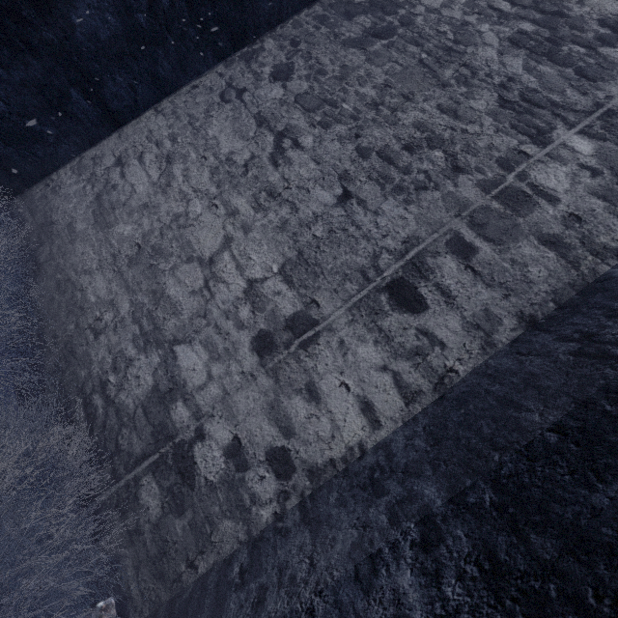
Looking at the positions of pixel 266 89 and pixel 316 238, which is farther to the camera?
pixel 266 89

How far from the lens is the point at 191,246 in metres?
2.45

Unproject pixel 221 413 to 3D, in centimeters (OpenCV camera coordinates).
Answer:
(-55, 66, 193)

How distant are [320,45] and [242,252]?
7.59ft

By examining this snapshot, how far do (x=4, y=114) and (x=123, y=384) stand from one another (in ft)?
8.54

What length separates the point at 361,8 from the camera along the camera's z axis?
308cm

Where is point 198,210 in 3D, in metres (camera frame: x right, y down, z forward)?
(-0.92, -0.81, 2.57)

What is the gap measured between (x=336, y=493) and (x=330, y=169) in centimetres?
222

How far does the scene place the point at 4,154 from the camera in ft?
9.30

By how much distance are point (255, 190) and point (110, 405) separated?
6.25ft

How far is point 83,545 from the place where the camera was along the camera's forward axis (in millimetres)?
1728

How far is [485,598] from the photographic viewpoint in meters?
0.89

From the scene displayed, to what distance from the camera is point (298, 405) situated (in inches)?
73.2

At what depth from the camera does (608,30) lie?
7.80 ft

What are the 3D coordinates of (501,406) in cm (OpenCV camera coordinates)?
(88, 44, 142)

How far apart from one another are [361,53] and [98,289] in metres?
3.11

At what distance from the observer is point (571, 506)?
951mm

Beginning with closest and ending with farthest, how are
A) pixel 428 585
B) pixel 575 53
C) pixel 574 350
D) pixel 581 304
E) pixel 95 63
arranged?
1. pixel 428 585
2. pixel 574 350
3. pixel 581 304
4. pixel 575 53
5. pixel 95 63

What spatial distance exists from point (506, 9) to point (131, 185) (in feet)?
12.0

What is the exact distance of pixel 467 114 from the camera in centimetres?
237

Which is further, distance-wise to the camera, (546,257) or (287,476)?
(546,257)

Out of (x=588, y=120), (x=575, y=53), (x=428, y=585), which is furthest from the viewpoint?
(x=575, y=53)

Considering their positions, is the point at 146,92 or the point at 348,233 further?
the point at 146,92
